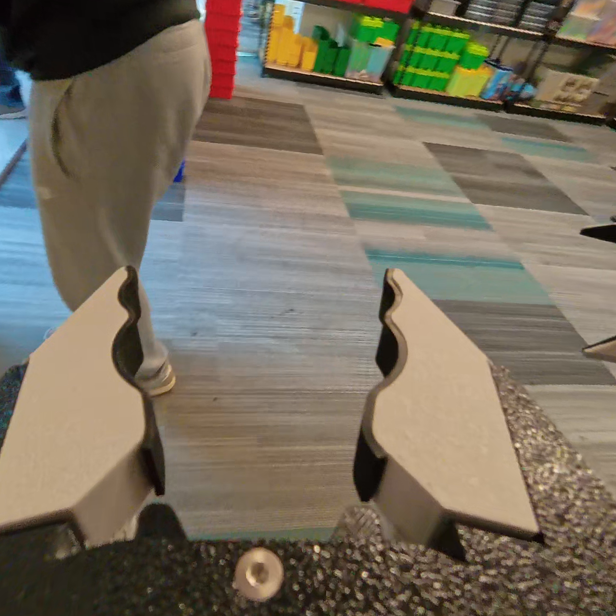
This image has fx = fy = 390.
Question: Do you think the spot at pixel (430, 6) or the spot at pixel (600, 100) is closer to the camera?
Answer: The spot at pixel (430, 6).

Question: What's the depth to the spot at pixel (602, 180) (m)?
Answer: 3.53 m.

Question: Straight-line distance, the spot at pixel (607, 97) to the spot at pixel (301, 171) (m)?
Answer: 4.09 m.

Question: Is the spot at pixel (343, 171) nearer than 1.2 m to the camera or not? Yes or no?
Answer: No.

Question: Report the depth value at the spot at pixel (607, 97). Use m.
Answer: 4.61 m.

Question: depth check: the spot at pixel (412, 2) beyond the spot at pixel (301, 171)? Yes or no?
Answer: Yes.

